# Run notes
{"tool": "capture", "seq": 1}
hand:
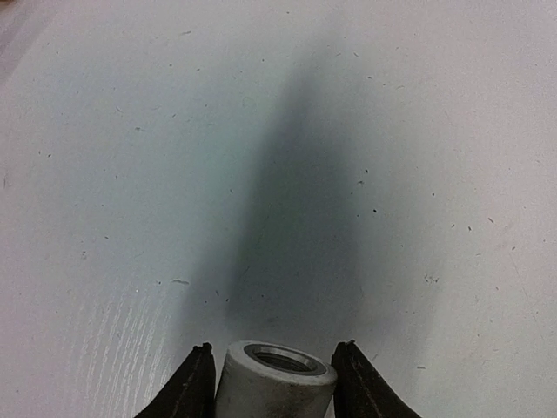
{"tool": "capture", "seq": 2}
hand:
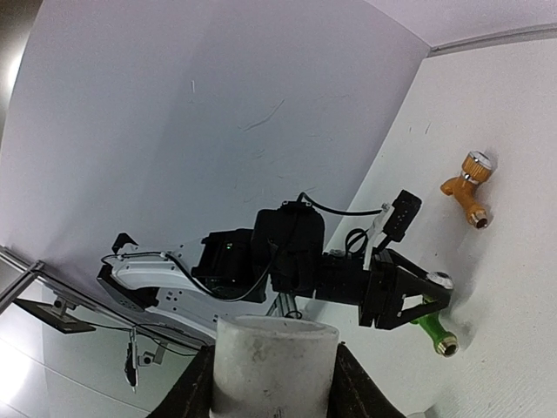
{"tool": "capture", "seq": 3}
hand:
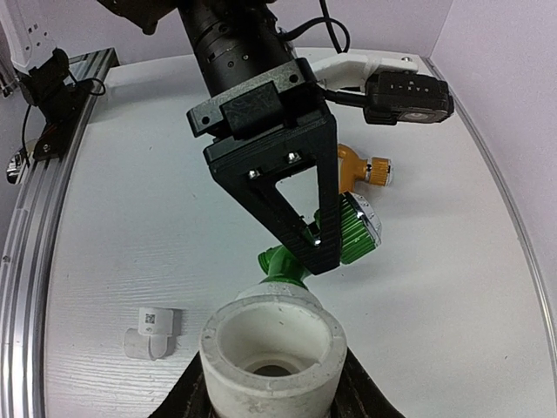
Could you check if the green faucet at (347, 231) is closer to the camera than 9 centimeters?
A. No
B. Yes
A
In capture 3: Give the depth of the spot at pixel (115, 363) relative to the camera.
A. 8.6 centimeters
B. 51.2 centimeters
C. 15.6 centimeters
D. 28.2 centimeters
D
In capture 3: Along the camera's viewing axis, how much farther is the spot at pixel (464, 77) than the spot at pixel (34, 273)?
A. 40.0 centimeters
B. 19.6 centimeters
B
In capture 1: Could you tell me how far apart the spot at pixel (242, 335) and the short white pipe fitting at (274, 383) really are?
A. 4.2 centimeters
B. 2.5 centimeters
A
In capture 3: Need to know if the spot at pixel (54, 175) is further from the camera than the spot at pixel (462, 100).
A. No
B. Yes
A
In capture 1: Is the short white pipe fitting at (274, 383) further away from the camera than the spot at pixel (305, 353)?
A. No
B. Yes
A
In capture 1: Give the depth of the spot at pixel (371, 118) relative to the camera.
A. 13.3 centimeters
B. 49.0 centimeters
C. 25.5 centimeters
A
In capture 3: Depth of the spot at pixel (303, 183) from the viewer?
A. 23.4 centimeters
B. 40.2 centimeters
B
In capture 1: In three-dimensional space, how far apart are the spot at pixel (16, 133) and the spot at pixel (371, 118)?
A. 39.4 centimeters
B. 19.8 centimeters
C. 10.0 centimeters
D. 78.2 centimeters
B
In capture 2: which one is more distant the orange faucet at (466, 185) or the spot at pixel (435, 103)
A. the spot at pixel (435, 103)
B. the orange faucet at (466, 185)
A
